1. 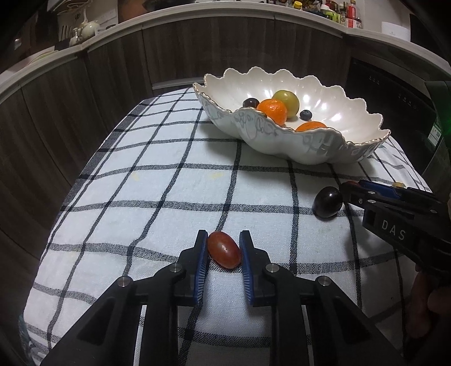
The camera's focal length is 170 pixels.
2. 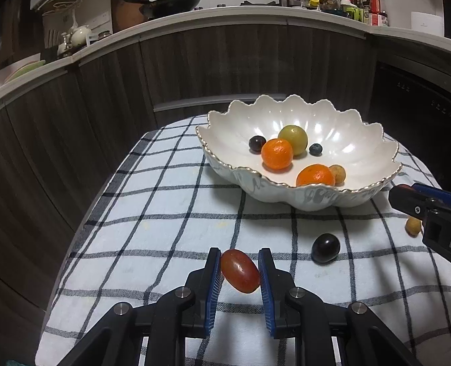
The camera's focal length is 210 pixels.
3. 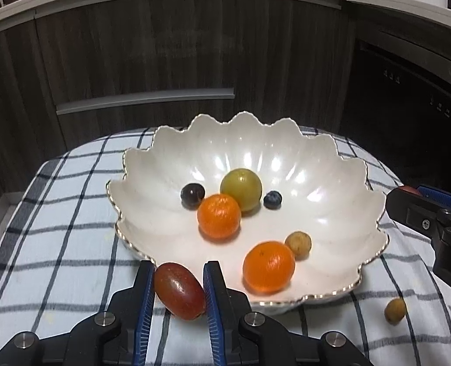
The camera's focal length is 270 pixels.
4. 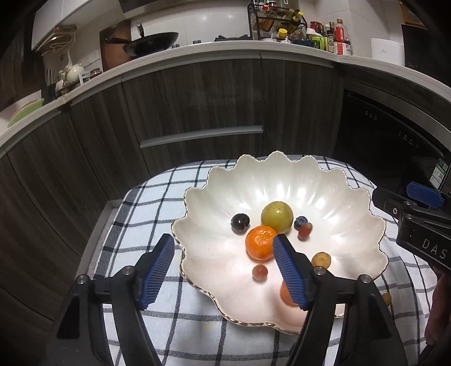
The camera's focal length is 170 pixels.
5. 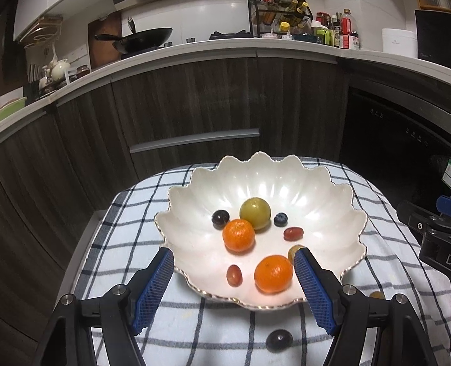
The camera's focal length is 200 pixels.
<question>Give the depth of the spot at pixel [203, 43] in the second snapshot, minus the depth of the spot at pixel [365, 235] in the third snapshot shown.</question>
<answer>42.9 cm.</answer>
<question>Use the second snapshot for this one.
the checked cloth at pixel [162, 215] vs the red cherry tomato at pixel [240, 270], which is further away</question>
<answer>The checked cloth.</answer>
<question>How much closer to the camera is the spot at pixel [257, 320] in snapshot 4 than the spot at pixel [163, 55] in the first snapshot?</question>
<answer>45.4 cm.</answer>
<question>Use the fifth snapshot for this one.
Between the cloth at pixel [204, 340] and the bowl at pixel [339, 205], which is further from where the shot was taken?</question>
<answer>The bowl.</answer>
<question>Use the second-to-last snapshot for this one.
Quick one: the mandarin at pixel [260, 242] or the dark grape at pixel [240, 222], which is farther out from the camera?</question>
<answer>The dark grape.</answer>
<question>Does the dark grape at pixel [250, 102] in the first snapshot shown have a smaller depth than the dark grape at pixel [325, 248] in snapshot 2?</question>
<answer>No.</answer>
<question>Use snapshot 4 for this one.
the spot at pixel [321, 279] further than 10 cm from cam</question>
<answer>No.</answer>
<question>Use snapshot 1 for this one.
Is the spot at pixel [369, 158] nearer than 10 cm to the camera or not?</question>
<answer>No.</answer>
